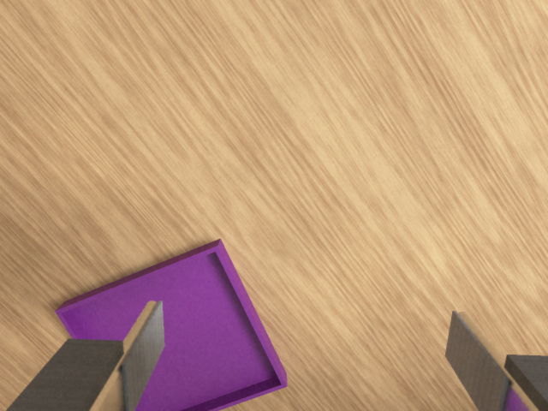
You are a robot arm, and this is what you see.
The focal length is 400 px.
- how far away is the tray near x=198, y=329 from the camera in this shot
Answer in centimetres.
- Approximately 30.6 cm.
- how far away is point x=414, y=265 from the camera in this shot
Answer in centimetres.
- Approximately 29.4 cm.
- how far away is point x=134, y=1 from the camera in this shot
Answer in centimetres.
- Approximately 24.7 cm.
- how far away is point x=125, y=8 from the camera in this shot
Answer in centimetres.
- Approximately 24.8 cm.
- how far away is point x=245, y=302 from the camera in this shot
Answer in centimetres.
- Approximately 28.7 cm.
